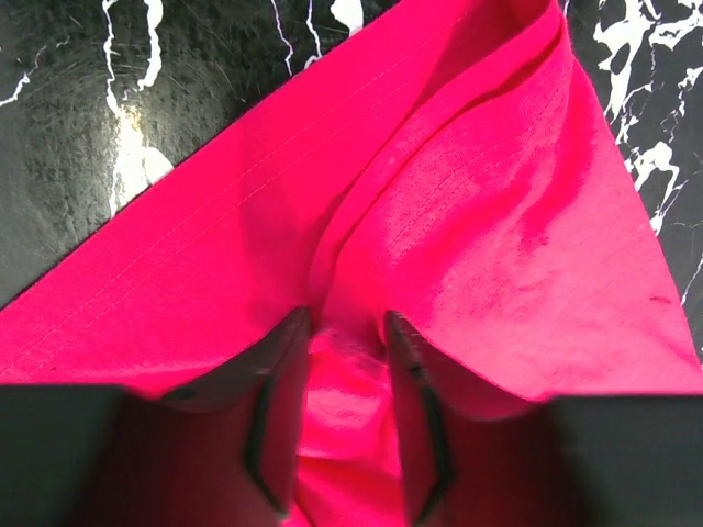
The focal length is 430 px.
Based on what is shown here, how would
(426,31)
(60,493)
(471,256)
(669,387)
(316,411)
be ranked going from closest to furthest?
(60,493) < (426,31) < (471,256) < (316,411) < (669,387)

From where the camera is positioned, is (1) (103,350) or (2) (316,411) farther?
(2) (316,411)

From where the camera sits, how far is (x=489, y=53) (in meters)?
0.13

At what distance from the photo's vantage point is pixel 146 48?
115mm

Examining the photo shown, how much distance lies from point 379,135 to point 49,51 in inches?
3.64

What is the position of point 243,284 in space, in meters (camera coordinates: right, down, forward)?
(-0.038, 0.006, 0.149)

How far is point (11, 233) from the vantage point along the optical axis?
127 millimetres

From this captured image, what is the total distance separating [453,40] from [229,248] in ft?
0.32

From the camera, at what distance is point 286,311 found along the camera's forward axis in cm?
15.7

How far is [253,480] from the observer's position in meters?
0.06

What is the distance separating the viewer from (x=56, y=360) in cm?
14.5

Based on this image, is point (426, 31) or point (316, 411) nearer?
point (426, 31)

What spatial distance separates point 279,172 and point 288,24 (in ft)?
0.14

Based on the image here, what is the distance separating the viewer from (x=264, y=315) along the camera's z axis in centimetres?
15.6

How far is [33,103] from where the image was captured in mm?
114

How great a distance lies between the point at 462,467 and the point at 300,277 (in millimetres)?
106

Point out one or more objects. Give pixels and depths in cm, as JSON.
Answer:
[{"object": "shirt", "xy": [461, 220], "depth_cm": 15.2}]

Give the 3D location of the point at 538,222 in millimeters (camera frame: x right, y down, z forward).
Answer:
(69, -17, 159)
